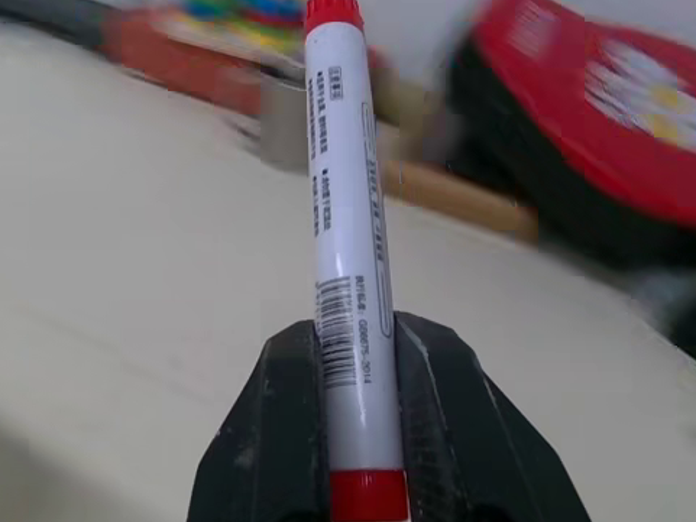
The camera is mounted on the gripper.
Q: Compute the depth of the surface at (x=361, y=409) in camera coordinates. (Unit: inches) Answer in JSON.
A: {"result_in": 3.3}
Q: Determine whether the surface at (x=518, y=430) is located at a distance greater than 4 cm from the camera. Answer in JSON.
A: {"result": true}
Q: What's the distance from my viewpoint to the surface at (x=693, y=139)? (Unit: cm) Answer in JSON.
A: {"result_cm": 44.1}
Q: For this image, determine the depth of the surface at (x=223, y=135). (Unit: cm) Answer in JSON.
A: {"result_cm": 51.1}
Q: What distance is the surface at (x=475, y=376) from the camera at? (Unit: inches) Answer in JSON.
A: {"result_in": 2.9}
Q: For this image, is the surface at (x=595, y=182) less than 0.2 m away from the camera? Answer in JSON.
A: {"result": false}
